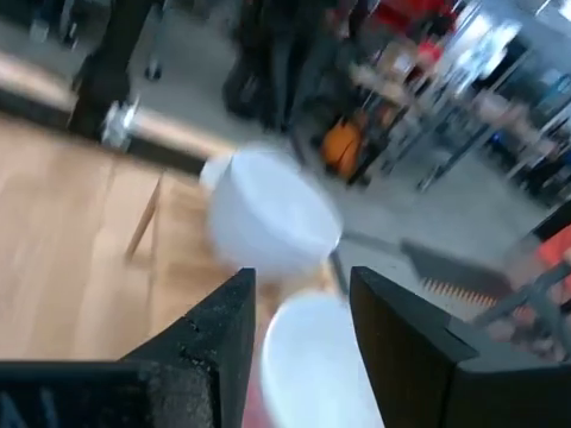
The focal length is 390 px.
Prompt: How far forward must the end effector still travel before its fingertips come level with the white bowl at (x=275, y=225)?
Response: 24.7 cm.

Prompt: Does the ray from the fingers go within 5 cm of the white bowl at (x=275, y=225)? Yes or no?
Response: No.

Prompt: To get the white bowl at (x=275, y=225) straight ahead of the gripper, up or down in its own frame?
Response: Down.

